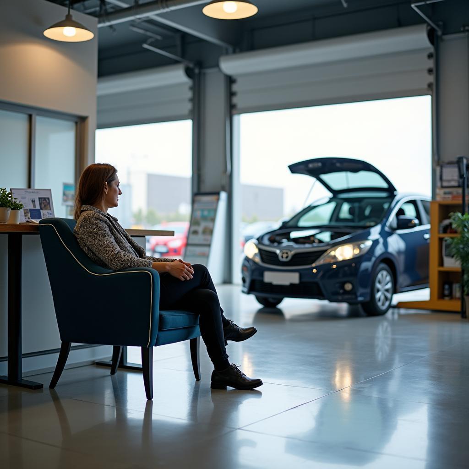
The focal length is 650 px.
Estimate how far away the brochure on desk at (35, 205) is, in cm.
392.2
